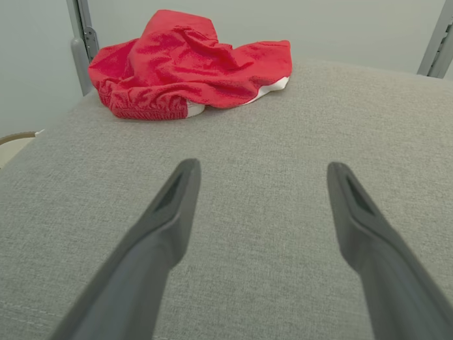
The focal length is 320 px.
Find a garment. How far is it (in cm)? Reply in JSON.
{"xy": [168, 74], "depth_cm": 35.0}
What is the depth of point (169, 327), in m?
0.202
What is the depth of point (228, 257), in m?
0.230
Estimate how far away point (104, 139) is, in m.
0.315
